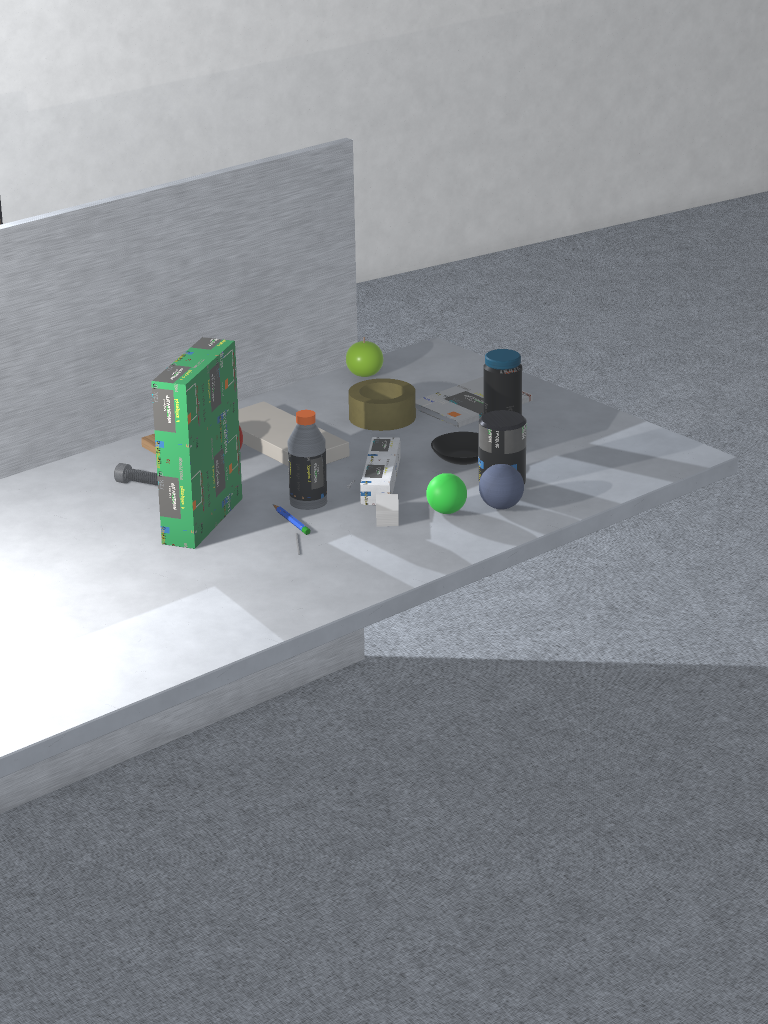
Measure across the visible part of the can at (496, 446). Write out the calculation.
True size ≈ 7.3 cm
Edges: (479, 446), (525, 447)
Apparent size = sqrt((525 - 479)^2 + (447 - 446)^2) = 46 px
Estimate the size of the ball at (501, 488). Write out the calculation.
True size ≈ 6.7 cm
Edges: (501, 464), (501, 508)
Apparent size = 508 - 464 = 44 px
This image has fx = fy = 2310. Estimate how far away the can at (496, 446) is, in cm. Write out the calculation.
Depth = focal length * true size / apparent size = 2310 * 7.3 / 46 = 366.6 cm
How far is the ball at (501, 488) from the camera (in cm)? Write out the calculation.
Depth = focal length * true size / apparent size = 2310 * 6.7 / 44 = 351.8 cm
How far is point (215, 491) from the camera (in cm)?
348.4
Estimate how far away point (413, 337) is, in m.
6.356
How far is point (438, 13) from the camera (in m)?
6.576
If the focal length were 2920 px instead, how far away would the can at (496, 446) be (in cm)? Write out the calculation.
Depth = focal length * true size / apparent size = 2920 * 7.3 / 46 = 463.4 cm
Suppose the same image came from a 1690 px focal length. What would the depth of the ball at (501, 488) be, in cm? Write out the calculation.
Depth = focal length * true size / apparent size = 1690 * 6.7 / 44 = 257.3 cm
